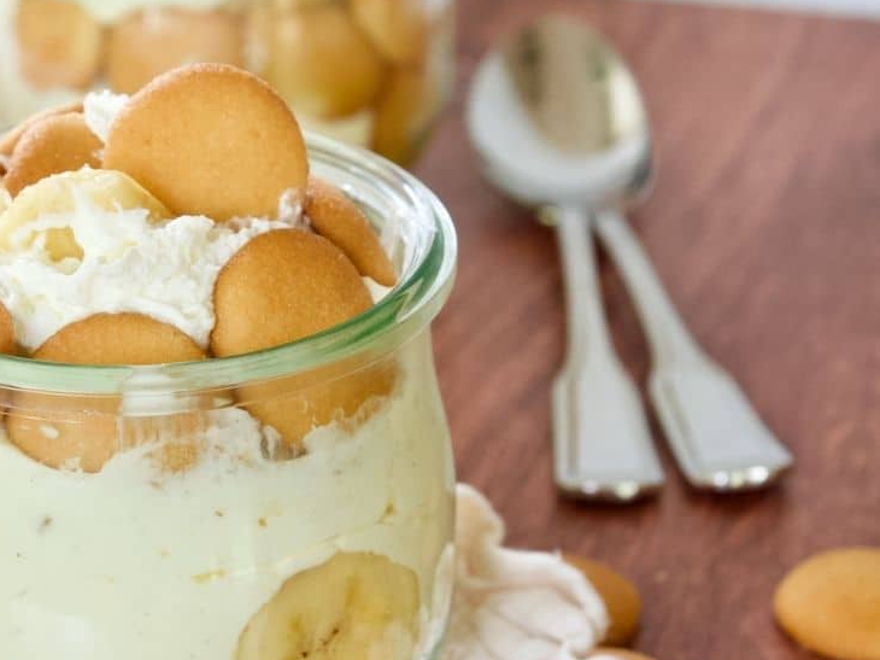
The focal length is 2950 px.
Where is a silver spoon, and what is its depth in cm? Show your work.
Pixel: (572, 181)
Endpoints: (524, 29), (690, 480)
Span in the image = √((690 − 524)² + (480 − 29)²) = 481 px
Real span ≈ 11.7 cm
Distance from the camera = focal length × real span / span in the image = 2950 × 11.7 / 481 = 71.8 cm
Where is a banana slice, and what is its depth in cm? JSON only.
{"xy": [330, 649], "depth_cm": 46.7}
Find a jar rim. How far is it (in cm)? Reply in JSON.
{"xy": [142, 379], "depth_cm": 43.9}
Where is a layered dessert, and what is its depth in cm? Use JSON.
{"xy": [142, 457], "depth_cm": 44.6}
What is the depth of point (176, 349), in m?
0.450
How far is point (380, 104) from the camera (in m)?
0.701
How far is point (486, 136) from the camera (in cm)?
75.9
